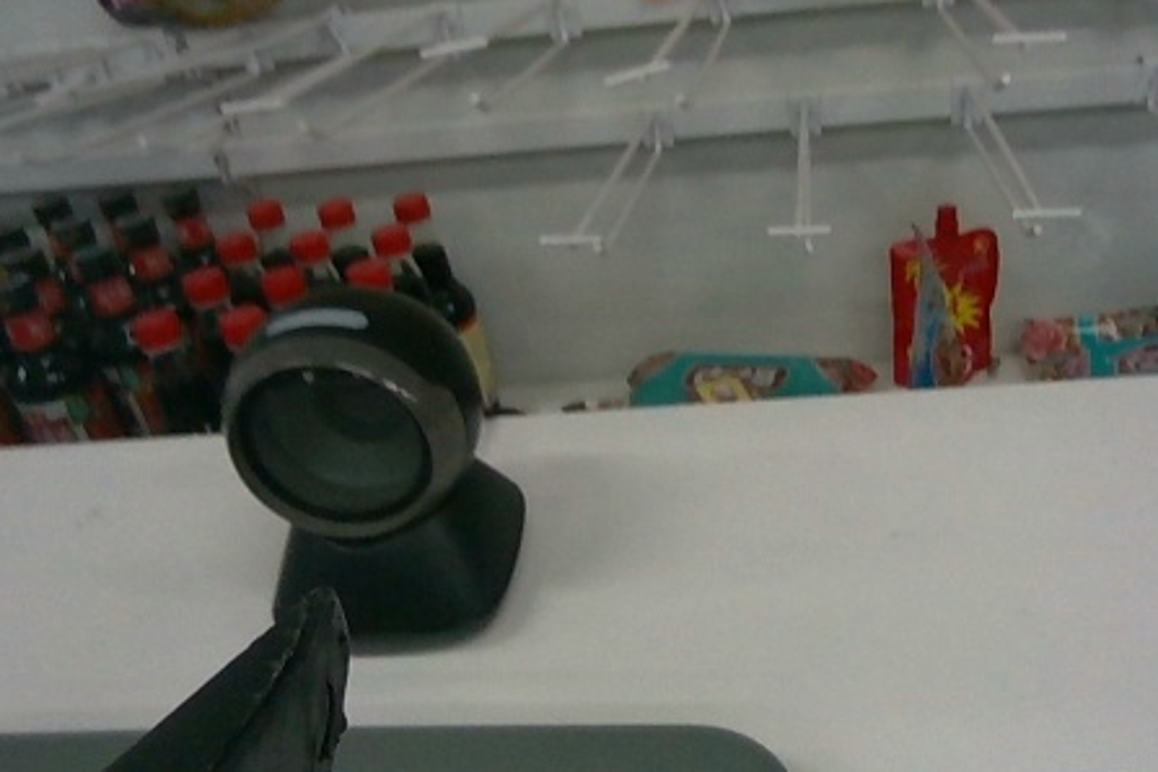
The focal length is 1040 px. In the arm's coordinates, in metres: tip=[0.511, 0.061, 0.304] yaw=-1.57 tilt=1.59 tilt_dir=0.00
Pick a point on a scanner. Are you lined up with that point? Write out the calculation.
Scanner: pixel (353, 423)
Going straight down, the gripper lands: below the picture
Gap right in the picture ≈ -0.142 m
Gap up in the picture ≈ 0.245 m
Picture right, in the arm's axes = (cos(yaw), sin(yaw)) = (cos(-1.57), sin(-1.57)) = (0.001, -1.000)
Picture up, in the arm's axes = (-sin(yaw), cos(yaw)) = (1.000, 0.001)
Move = gap right × picture right + gap up × picture up = -0.142 × (0.001, -1.000) + 0.245 × (1.000, 0.001) = (0.245, 0.142) m
Goal = tip + move = (0.511, 0.061) + (0.245, 0.142) = (0.756, 0.203) m
Distance to move = √(0.245² + 0.142²) = 0.283 m
Lined up (within 0.02 m)? 0.283 ≥ 0.02, so no
